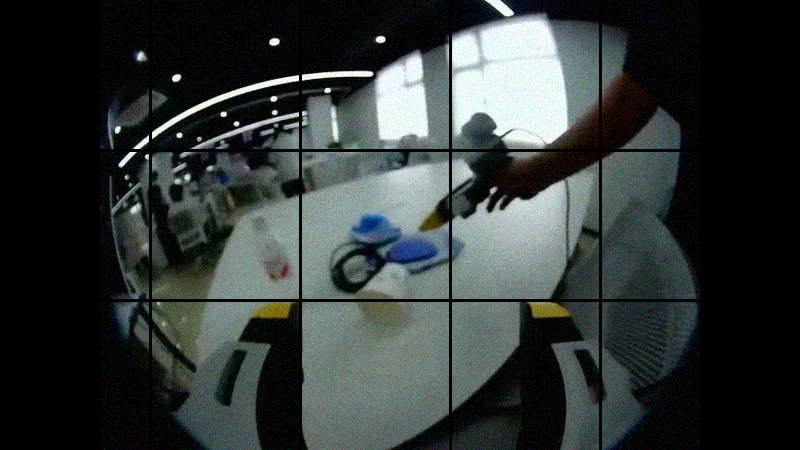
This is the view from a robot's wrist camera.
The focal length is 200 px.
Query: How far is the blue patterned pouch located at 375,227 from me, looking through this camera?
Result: Somewhere near 51 centimetres.
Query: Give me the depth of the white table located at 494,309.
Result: The depth is 27 centimetres.
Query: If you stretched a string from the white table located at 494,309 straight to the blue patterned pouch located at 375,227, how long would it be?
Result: Around 35 centimetres, point to point.
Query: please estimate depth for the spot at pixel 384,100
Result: It's about 404 centimetres away.
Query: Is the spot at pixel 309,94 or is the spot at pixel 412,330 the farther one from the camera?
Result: The spot at pixel 309,94 sits farther back.
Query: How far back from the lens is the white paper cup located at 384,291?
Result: 26 centimetres from the camera.
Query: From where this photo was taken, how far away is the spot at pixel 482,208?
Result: 64 centimetres, roughly.
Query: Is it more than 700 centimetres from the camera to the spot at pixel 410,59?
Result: Nope.
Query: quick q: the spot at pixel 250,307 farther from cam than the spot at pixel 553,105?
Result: Nope.
